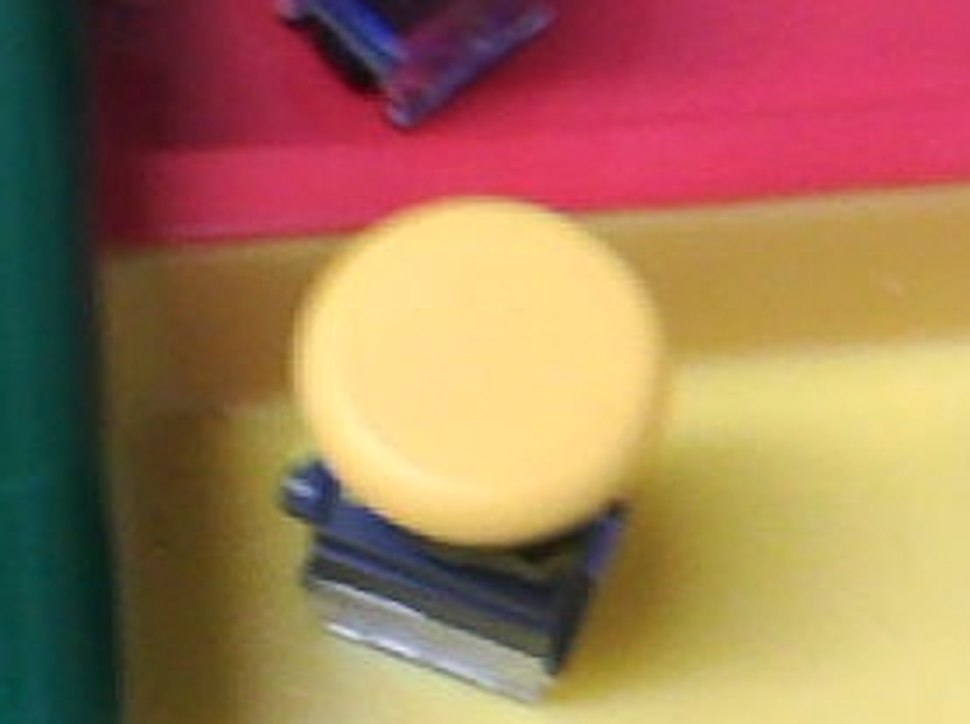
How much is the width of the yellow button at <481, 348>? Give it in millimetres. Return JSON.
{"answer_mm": 38}

